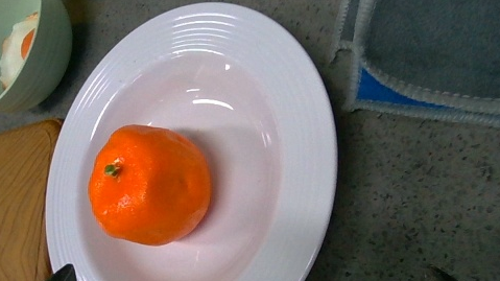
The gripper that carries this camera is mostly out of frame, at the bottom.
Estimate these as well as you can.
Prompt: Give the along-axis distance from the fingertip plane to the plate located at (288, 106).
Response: Estimated 0.127 m.

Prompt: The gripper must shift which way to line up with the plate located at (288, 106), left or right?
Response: Going by the photo, right.

